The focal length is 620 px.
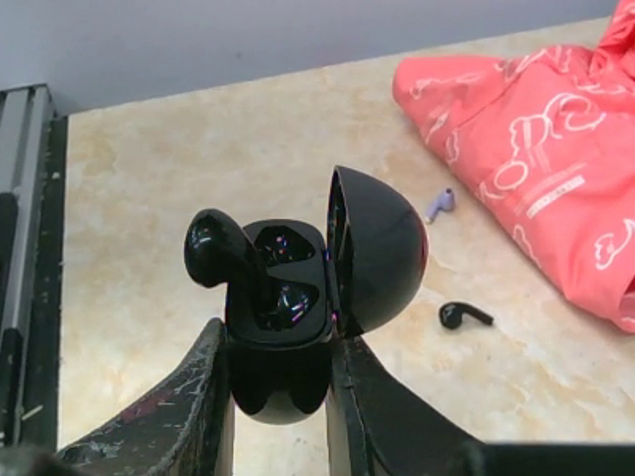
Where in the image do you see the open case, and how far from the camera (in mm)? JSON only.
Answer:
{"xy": [296, 284], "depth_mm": 125}

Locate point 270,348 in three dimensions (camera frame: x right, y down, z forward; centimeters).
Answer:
(-0.9, 2.0, 11.3)

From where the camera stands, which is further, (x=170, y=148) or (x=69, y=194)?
(x=170, y=148)

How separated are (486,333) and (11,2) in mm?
549

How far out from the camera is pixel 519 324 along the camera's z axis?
38.0 cm

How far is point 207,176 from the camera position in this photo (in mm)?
519

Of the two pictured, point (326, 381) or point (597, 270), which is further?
point (597, 270)

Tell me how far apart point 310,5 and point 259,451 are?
1.709 feet

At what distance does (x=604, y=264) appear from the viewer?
359 millimetres

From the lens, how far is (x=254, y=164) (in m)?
0.53

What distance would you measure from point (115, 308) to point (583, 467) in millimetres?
406

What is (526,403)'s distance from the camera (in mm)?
337

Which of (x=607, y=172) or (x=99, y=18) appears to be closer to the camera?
(x=607, y=172)

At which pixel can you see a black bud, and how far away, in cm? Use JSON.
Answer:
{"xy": [216, 249], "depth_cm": 11.7}

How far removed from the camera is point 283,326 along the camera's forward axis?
117 mm

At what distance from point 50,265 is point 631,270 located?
0.38 meters

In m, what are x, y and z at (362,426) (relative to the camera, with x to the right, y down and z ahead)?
(0.006, 0.026, 0.086)

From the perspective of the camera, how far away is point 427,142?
514 mm

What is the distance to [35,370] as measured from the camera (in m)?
0.38
